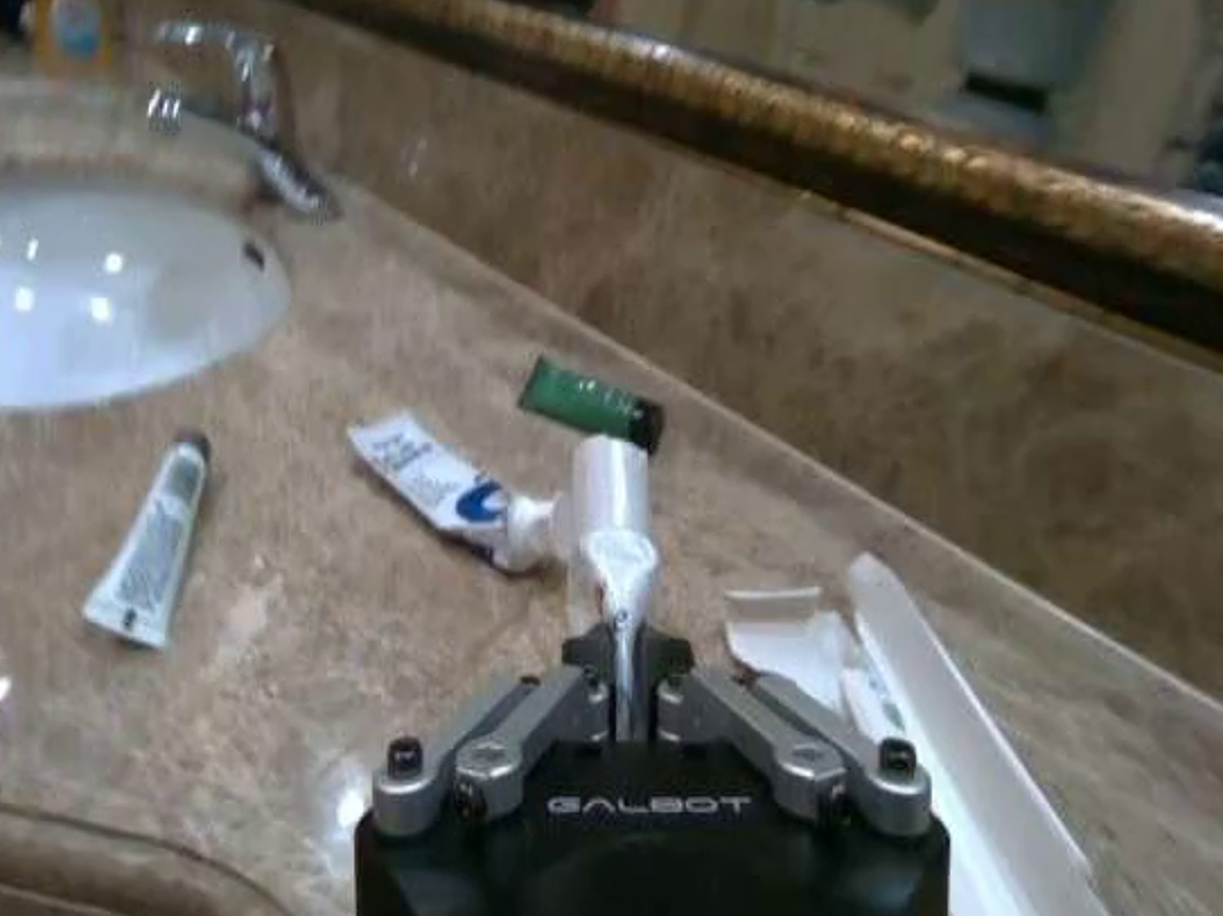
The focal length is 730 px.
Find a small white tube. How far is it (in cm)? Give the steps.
Location: (132, 603)
Edges: (122, 637), (178, 437)
Size in pixels = √((178 - 122)² + (637 - 437)²) = 208 px
Actual size ≈ 10.1 cm
Distance = focal length · actual size / size in pixels = 730 · 10.1 / 208 = 35.4 cm
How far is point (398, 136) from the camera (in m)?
0.729
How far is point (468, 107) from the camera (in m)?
0.655
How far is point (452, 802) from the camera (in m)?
0.130
